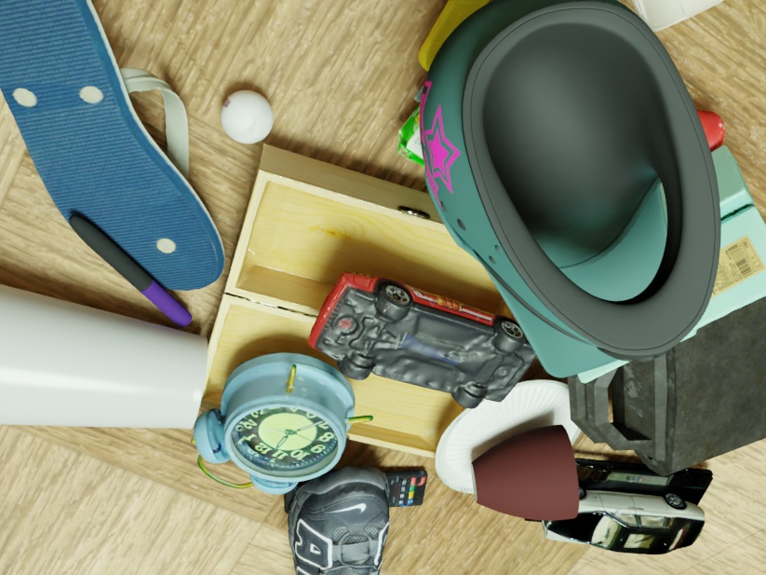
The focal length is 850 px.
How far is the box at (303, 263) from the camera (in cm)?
74.3
